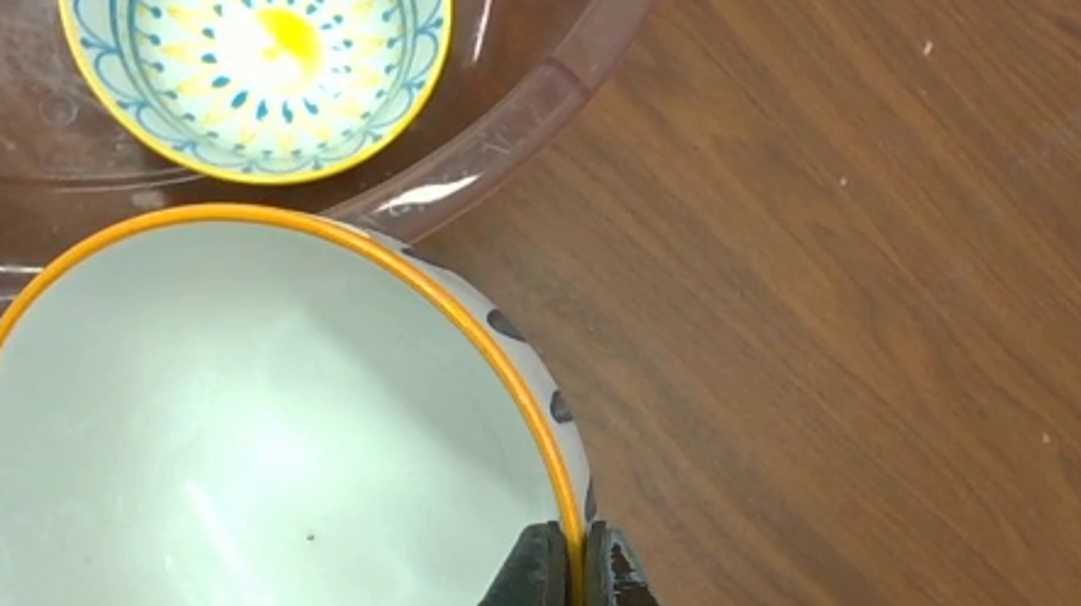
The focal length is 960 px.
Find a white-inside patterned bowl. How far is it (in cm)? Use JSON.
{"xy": [256, 1], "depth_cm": 34.6}
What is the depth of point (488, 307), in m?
0.151
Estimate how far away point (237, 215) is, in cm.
14.2
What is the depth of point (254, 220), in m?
0.142
